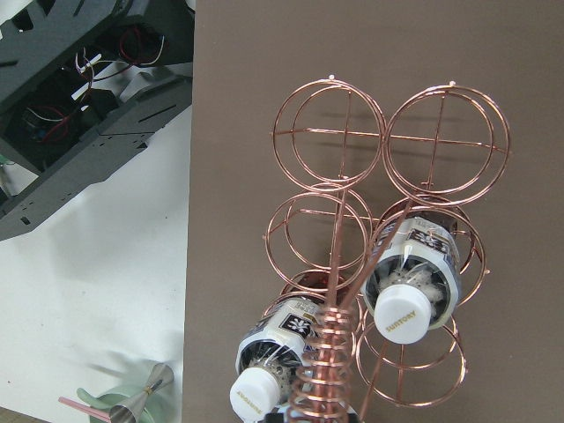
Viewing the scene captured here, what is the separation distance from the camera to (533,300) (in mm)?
431

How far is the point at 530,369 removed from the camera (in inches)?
17.63

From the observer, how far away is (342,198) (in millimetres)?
433

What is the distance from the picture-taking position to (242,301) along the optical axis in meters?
0.516

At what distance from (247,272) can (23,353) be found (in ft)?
1.820

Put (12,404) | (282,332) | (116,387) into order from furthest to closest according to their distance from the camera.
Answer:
1. (12,404)
2. (116,387)
3. (282,332)

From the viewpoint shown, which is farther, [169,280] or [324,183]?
[169,280]

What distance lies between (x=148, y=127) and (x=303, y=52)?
24.0 centimetres

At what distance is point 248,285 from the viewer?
0.509m

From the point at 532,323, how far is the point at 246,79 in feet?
1.335

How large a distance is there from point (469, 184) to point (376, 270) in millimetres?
165

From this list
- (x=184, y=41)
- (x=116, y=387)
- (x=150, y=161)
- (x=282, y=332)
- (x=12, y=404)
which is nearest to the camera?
(x=282, y=332)

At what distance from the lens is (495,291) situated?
0.439 metres

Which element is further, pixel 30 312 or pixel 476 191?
pixel 30 312

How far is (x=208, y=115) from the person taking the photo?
0.473 metres

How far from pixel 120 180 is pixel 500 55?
530mm

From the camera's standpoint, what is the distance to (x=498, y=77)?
1.293ft

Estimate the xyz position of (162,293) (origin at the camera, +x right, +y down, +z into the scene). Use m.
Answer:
(-0.194, 0.129, 0.663)

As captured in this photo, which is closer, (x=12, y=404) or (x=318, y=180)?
(x=318, y=180)

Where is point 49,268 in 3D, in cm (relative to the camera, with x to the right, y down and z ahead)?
(-40.2, 9.4, 70.7)

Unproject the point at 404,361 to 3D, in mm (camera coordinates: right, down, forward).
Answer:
(144, 174, 482)

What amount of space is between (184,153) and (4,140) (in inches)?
8.70

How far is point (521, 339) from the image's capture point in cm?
44.3
